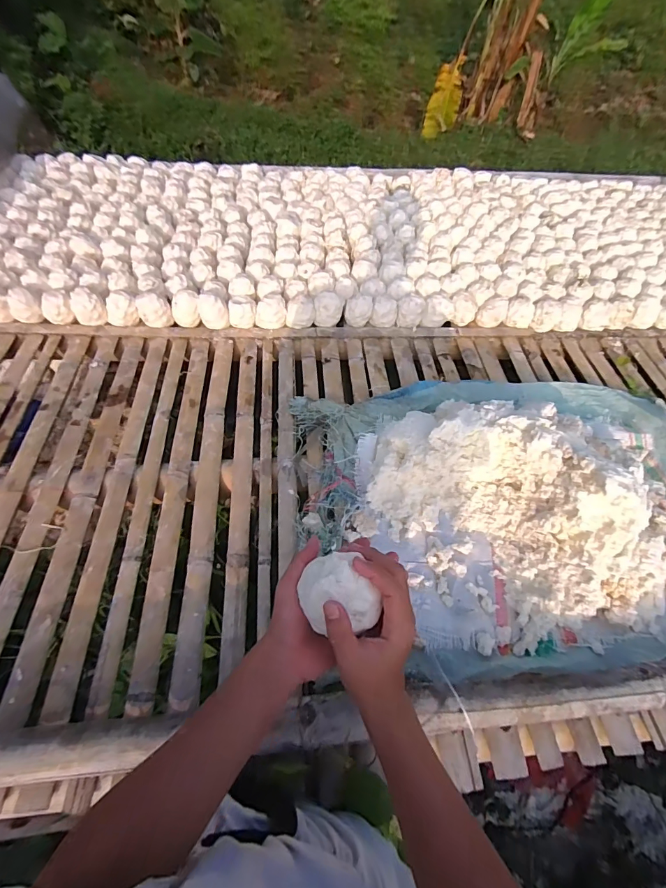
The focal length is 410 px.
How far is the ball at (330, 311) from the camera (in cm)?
119.1
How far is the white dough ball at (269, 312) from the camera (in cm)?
117.4
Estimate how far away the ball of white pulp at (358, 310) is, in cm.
119.7
